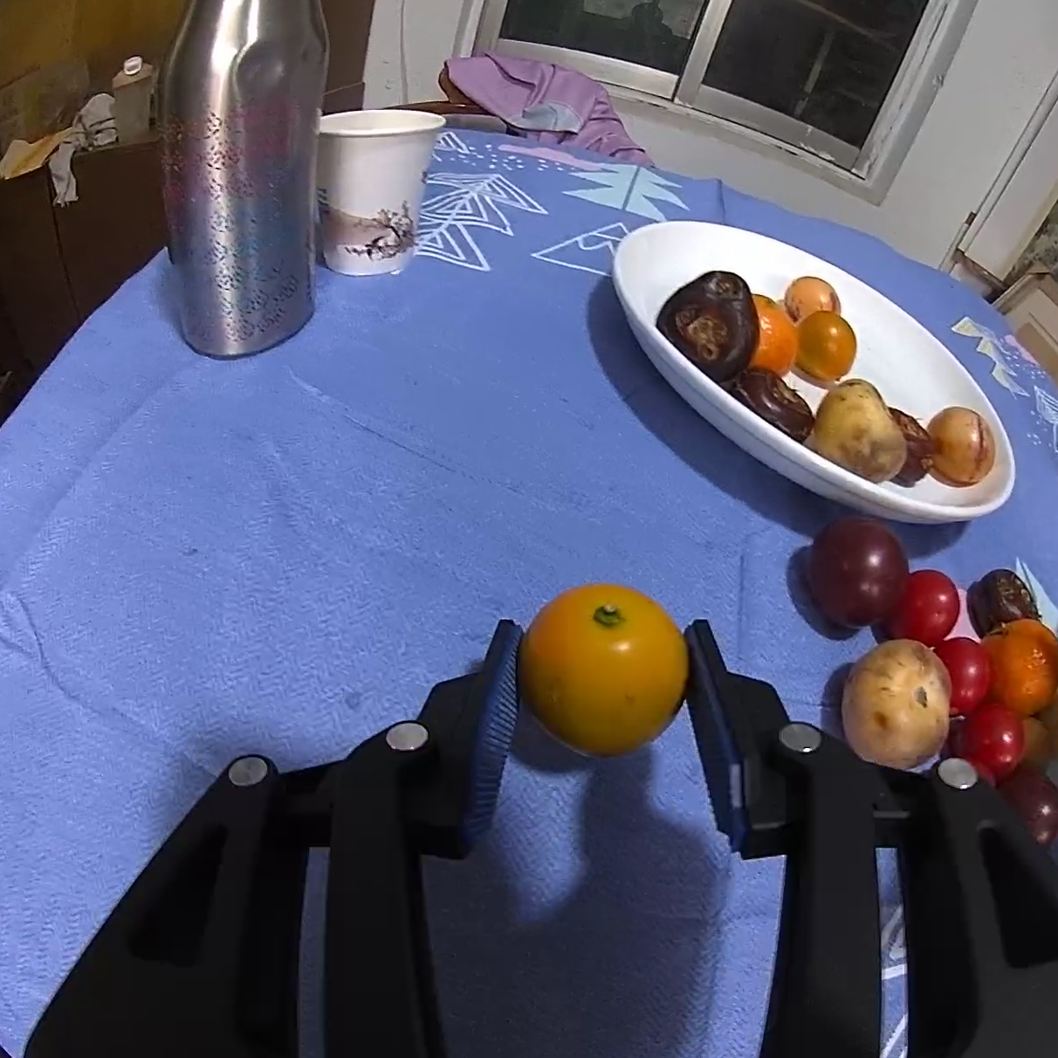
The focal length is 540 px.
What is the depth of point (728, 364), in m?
0.207
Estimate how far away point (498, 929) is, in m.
0.100
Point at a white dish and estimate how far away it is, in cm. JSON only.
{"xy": [896, 367], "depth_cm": 32.5}
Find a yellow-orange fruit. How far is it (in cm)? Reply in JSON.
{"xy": [602, 668], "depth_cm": 9.7}
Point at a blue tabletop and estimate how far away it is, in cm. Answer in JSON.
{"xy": [260, 541], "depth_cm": 14.6}
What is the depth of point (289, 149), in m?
0.145
